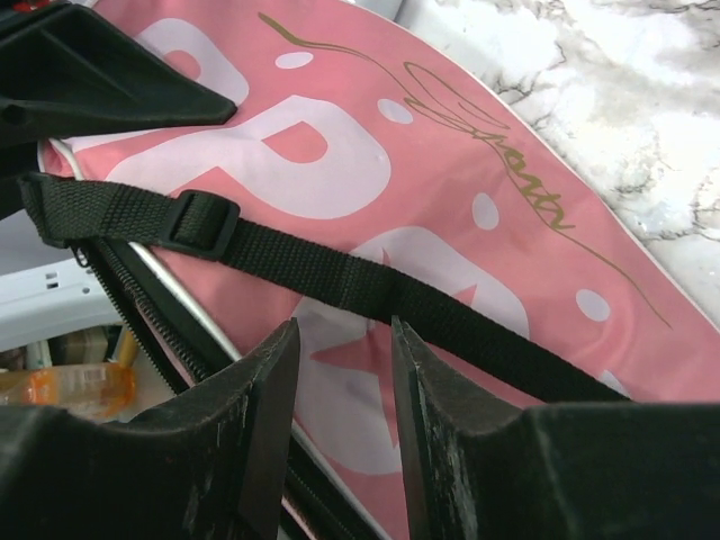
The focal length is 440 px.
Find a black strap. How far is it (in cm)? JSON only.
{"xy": [198, 224], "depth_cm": 13.1}
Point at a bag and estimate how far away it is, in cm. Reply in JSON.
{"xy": [371, 188], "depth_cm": 17.2}
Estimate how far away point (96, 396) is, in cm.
73.4
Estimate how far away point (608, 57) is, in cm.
27.1
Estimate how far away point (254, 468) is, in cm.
8.6
